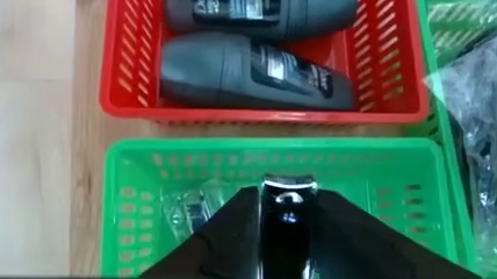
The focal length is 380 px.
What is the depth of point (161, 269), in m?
0.061
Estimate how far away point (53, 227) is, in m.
0.202
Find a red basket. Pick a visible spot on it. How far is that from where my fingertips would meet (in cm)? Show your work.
Where the fingertips would meet: at (287, 200), depth ≈ 10.9 cm
Red basket: at (372, 51), depth ≈ 22.1 cm
Ahead = object depth − fingertip depth = 22.1 − 10.9 = 11.2 cm
Right of the fingertips ≈ 6.1 cm
Down from the fingertips ≈ -6.8 cm
Straight-line distance = √(ahead² + right² + down²) = √(11.2² + 6.1² + (-6.8)²) = 14.5 cm
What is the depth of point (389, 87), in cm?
20.4
